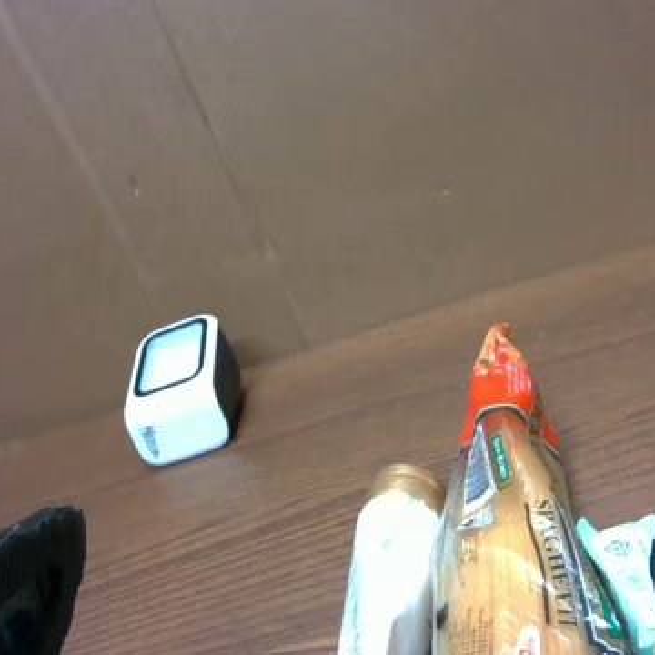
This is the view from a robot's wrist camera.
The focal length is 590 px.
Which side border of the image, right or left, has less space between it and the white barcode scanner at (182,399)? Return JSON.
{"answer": "left"}
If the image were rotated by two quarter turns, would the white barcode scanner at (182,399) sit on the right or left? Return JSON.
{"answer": "right"}
